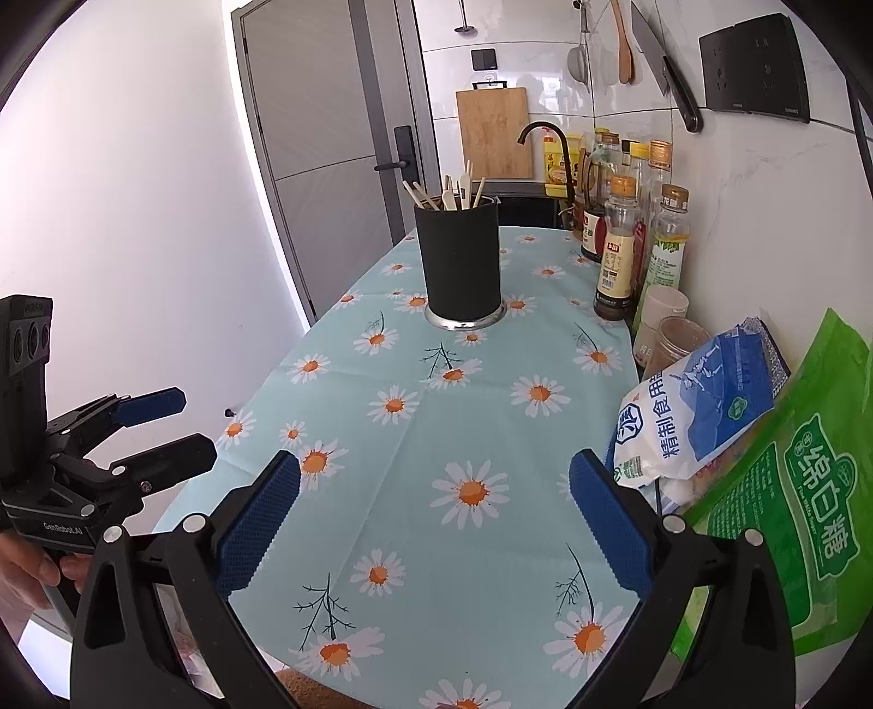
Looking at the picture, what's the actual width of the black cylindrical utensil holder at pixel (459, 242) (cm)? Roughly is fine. I'd estimate 10 centimetres.
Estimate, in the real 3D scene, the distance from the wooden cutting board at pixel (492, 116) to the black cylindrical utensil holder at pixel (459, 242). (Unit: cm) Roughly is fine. Roughly 94 centimetres.
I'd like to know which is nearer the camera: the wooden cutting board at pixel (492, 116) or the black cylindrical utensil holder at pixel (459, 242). Pretty sure it's the black cylindrical utensil holder.
